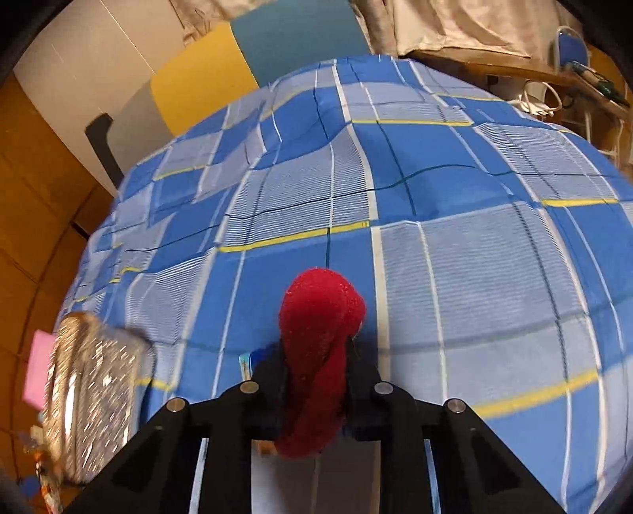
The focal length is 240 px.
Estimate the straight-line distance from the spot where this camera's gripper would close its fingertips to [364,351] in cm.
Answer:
4.2

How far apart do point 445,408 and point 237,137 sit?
589 millimetres

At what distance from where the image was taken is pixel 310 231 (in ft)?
0.737

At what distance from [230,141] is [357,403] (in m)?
0.594

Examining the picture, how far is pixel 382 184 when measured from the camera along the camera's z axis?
0.222 metres

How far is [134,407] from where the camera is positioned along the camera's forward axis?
0.164 metres

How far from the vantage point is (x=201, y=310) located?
0.213 metres

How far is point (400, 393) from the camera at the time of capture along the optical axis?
72 mm

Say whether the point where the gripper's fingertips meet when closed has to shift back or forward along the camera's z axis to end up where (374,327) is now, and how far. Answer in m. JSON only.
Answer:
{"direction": "forward", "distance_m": 0.030}

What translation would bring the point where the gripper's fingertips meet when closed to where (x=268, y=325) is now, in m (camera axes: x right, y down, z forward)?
(-0.038, 0.003, 0.060)

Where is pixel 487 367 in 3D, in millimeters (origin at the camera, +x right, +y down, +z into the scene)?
(106, 56, 115)

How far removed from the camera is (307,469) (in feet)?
0.394

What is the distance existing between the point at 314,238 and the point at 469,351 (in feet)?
0.514

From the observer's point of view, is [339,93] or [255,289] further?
[339,93]

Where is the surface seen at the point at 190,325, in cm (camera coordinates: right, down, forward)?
(-11.4, 4.5, 20.1)

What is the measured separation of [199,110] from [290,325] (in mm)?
876

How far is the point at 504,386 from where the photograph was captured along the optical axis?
0.103m

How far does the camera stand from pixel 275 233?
0.241 metres

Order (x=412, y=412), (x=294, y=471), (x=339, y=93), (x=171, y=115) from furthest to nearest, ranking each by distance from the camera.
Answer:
(x=171, y=115), (x=339, y=93), (x=294, y=471), (x=412, y=412)

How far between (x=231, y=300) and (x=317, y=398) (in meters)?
0.157

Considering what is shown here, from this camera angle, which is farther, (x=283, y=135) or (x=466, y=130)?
(x=283, y=135)

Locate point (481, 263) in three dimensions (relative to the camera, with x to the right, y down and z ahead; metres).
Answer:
(0.121, -0.009, 0.147)

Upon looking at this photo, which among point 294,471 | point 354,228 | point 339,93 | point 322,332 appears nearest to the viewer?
point 322,332

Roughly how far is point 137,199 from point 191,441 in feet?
2.201

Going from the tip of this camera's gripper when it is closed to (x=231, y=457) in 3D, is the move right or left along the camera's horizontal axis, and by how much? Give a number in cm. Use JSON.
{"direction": "left", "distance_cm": 2.2}

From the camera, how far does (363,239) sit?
0.198 m

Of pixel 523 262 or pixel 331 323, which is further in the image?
pixel 523 262
